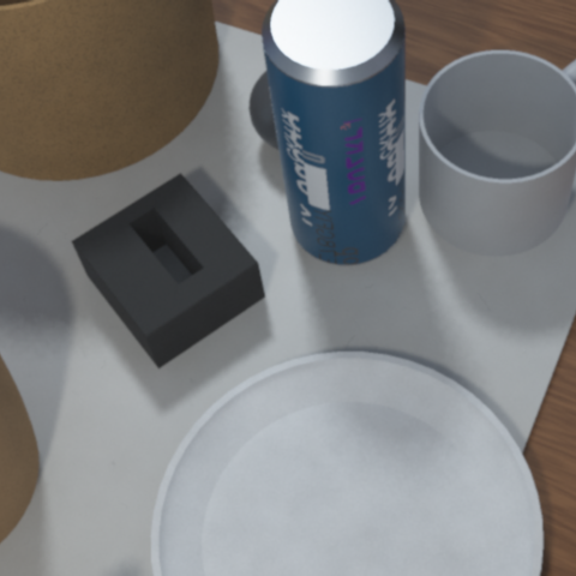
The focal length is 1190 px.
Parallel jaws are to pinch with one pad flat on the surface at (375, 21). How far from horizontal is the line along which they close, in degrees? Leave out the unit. 90
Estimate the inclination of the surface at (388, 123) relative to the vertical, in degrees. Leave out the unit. 0
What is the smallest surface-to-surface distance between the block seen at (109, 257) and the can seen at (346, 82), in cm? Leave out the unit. 2.7
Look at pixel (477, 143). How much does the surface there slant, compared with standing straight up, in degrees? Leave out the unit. 90
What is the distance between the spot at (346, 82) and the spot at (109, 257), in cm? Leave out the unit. 14.6
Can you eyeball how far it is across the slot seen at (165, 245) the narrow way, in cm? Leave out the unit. 1.3
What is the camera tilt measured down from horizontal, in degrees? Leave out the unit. 60
